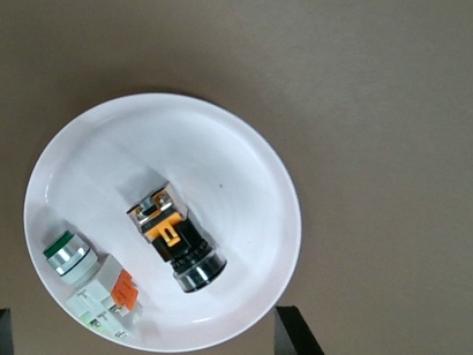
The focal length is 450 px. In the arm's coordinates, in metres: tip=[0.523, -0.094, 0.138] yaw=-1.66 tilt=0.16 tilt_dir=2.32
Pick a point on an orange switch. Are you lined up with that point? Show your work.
Orange switch: pixel (173, 236)
Where the gripper would land: (172, 207)
Error right in the picture ≈ 0.001 m
Error up in the picture ≈ -0.017 m
Picture right, in the arm's axes = (cos(yaw), sin(yaw)) = (cos(-1.66), sin(-1.66)) = (-0.089, -0.996)
Picture up, in the arm's axes = (-sin(yaw), cos(yaw)) = (0.996, -0.089)
Move = error right × picture right + error up × picture up = 0.001 × (-0.089, -0.996) + (-0.017) × (0.996, -0.089) = (-0.017, 0.001) m
Goal = tip + move = (0.523, -0.094) + (-0.017, 0.001) = (0.506, -0.093) m
Length of the move = √((-0.017)² + 0.001²) = 0.017 m
Lined up (within 0.02 m)? 0.017 < 0.02, so yes
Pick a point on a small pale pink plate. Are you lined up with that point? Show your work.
Small pale pink plate: pixel (192, 140)
Where the gripper would land: (172, 207)
Error right in the picture ≈ 0.010 m
Error up in the picture ≈ 0.036 m
Picture right, in the arm's axes = (cos(yaw), sin(yaw)) = (cos(-1.66), sin(-1.66)) = (-0.089, -0.996)
Picture up, in the arm's axes = (-sin(yaw), cos(yaw)) = (0.996, -0.089)
Move = error right × picture right + error up × picture up = 0.010 × (-0.089, -0.996) + 0.036 × (0.996, -0.089) = (0.035, -0.013) m
Goal = tip + move = (0.523, -0.094) + (0.035, -0.013) = (0.558, -0.107) m
Length of the move = √(0.035² + (-0.013)²) = 0.037 m
Lined up (within 0.02 m)? 0.037 ≥ 0.02, so no
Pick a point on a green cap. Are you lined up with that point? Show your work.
Green cap: pixel (90, 284)
Where the gripper would land: (172, 207)
Error right in the picture ≈ -0.053 m
Error up in the picture ≈ -0.054 m
Picture right, in the arm's axes = (cos(yaw), sin(yaw)) = (cos(-1.66), sin(-1.66)) = (-0.089, -0.996)
Picture up, in the arm's axes = (-sin(yaw), cos(yaw)) = (0.996, -0.089)
Move = error right × picture right + error up × picture up = -0.053 × (-0.089, -0.996) + (-0.054) × (0.996, -0.089) = (-0.049, 0.058) m
Goal = tip + move = (0.523, -0.094) + (-0.049, 0.058) = (0.474, -0.036) m
Length of the move = √((-0.049)² + 0.058²) = 0.076 m
Lined up (within 0.02 m)? 0.076 ≥ 0.02, so no
